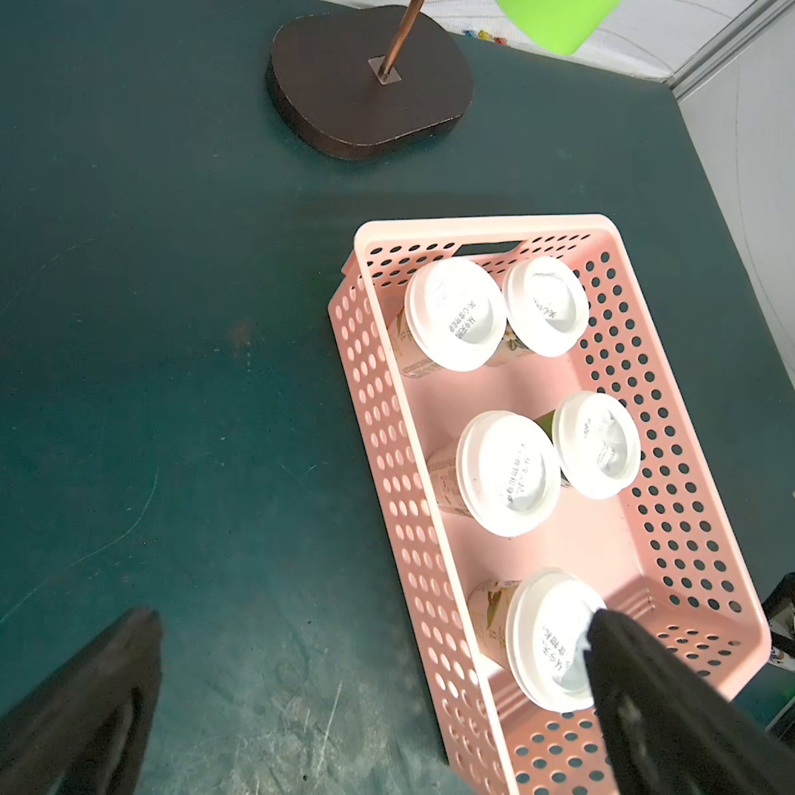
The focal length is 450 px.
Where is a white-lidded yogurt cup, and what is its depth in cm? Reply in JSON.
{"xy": [495, 473], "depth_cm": 27.5}
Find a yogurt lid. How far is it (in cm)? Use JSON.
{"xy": [548, 307], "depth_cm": 32.8}
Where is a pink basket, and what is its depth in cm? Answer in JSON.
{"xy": [650, 544], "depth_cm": 39.0}
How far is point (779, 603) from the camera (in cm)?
36.2
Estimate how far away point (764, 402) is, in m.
0.559
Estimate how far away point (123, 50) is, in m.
0.319
